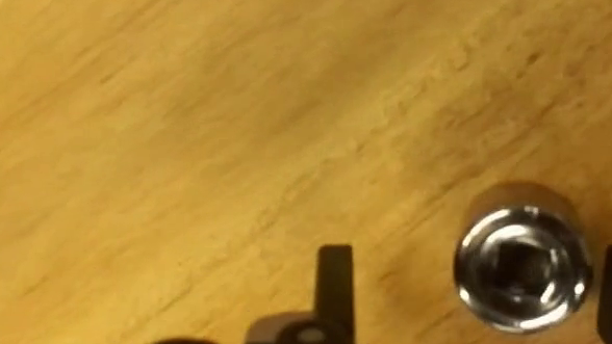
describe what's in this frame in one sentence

A blurry close-up of a wood-grain surface with a shiny round silver metal piece at the lower right and dark gripper parts along the bottom and right edges.

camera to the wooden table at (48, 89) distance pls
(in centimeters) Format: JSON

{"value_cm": 20.0}

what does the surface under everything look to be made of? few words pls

Light-coloured wood

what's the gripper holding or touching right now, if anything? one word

Nothing

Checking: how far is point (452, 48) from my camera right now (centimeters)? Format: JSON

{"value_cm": 17.3}

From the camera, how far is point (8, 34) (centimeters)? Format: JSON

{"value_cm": 20.0}

